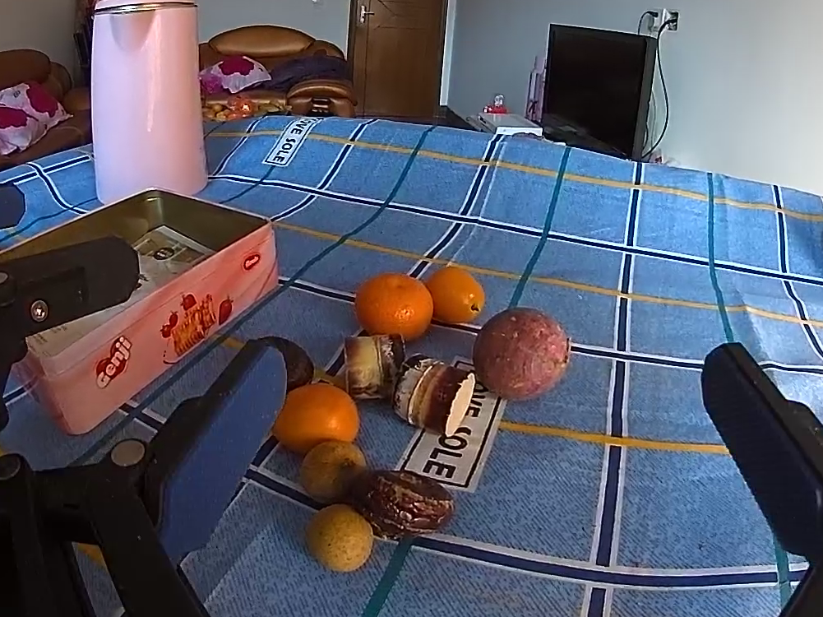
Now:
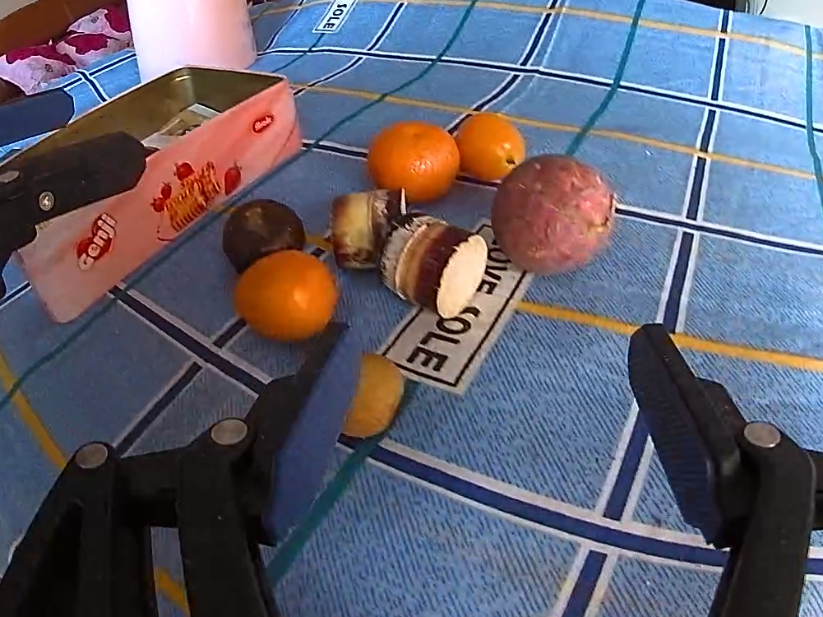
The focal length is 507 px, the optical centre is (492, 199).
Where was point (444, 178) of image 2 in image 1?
[423, 323]
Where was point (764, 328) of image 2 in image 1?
[688, 428]
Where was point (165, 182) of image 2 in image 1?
[173, 311]
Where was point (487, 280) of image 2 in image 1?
[472, 406]
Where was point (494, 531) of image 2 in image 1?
[522, 584]
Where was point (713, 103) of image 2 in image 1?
[629, 248]
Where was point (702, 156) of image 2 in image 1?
[624, 297]
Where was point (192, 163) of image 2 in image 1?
[195, 295]
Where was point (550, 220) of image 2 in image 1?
[526, 360]
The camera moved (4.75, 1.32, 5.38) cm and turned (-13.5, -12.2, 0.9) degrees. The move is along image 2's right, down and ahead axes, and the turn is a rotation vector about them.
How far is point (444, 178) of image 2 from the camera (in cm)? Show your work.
Same point in image 1: (423, 323)
Lens distortion: small
Without the rotation = (423, 323) rotated by (13.5, 12.2, -0.9) degrees = (533, 201)
Disparity in x = 533 − 444 = 89 px
Pixels from centre = 533 − 492 = 41 px
Depth = (focal length × move right − pixels from centre × move ahead) ÷ disparity = (507 × 4.75 − 41 × 5.38) ÷ 89 = (2408.25 − 220.58) ÷ 89 = 2187.67 ÷ 89 = 24.6 cm
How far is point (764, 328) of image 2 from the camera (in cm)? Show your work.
Same point in image 1: (688, 428)
Lens distortion: too large to triangulate
Estimated depth ≈ 17.6 cm
